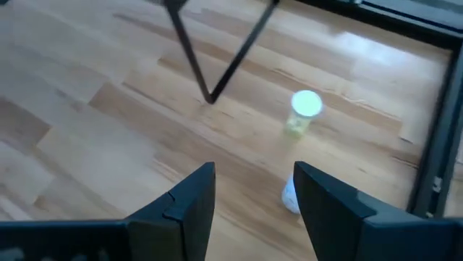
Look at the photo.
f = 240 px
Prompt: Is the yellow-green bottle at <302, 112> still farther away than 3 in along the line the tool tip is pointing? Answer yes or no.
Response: Yes.

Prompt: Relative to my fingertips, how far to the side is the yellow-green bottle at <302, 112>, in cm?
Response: Best guess: 4.8 cm right.

